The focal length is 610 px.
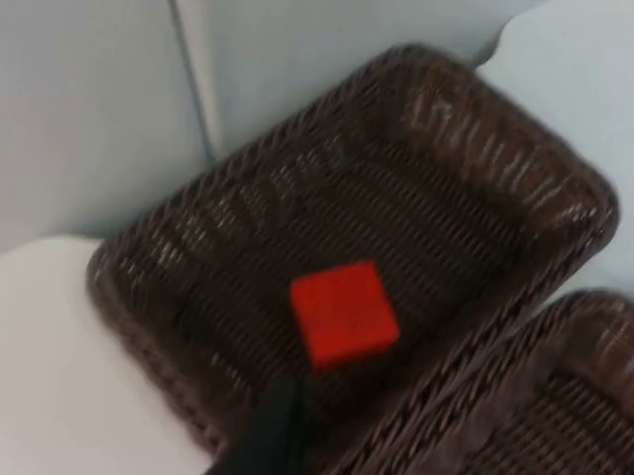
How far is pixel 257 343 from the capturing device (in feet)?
1.266

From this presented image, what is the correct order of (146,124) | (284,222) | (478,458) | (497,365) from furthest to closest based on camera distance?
(284,222), (146,124), (478,458), (497,365)

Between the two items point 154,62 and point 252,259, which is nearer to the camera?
point 154,62

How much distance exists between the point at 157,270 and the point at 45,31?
14.5 centimetres

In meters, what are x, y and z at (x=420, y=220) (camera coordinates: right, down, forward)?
(0.070, -0.020, 0.429)

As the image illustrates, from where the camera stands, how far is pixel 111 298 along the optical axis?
33.7cm

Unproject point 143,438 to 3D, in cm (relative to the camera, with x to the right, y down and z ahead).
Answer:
(-10.9, 11.7, 37.5)

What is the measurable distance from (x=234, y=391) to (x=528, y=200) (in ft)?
0.765

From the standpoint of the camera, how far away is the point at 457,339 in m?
0.342

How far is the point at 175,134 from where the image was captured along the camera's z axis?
0.413 metres

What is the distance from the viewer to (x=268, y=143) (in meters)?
0.385

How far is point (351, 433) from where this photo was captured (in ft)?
1.057

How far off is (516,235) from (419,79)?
128 millimetres

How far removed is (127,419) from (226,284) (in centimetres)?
10.3

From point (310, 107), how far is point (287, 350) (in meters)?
0.159

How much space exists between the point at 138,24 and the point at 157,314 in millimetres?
165

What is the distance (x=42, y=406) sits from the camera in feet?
1.252

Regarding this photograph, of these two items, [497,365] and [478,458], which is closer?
[497,365]

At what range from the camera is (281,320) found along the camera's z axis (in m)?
0.393

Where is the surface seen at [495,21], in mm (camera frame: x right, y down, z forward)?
(149, -194, 522)

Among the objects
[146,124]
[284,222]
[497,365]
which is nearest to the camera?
[497,365]

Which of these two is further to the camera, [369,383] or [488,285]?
[488,285]

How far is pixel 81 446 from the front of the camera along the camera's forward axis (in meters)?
0.372
